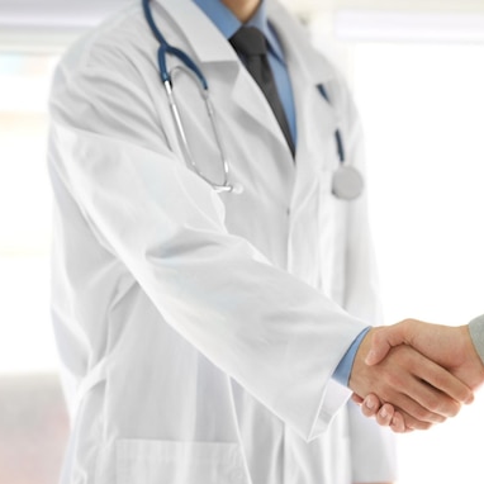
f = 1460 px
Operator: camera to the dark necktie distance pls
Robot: approximately 7.0 ft
